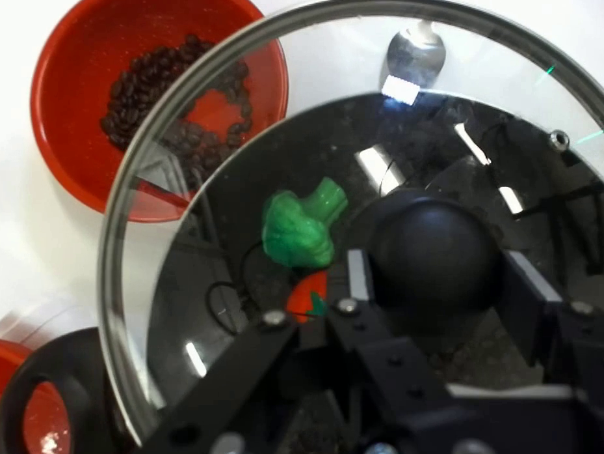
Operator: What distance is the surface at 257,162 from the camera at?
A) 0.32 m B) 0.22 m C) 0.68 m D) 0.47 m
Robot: B
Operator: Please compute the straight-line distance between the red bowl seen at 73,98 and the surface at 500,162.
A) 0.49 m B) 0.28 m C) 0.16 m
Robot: B
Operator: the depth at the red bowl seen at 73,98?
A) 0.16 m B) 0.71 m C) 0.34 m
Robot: C
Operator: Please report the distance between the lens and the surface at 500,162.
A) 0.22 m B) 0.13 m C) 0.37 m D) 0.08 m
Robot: A
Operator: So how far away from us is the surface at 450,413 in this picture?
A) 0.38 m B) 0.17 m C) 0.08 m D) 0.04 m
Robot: C
